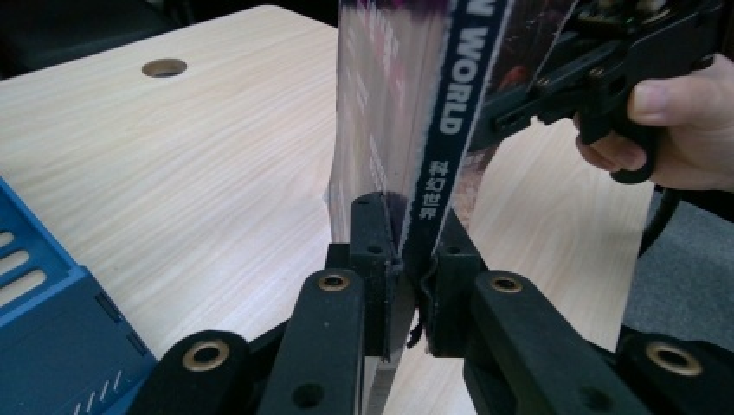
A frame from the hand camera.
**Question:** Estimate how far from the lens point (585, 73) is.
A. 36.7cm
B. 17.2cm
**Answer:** B.

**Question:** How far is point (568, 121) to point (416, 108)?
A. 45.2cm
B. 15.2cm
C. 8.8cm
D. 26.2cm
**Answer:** A.

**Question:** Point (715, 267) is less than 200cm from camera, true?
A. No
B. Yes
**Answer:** B.

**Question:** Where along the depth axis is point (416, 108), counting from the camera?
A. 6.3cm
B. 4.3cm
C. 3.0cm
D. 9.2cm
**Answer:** A.

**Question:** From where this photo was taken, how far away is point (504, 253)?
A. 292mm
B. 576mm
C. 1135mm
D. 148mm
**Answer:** A.

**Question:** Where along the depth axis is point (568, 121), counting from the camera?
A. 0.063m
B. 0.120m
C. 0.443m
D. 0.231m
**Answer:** C.

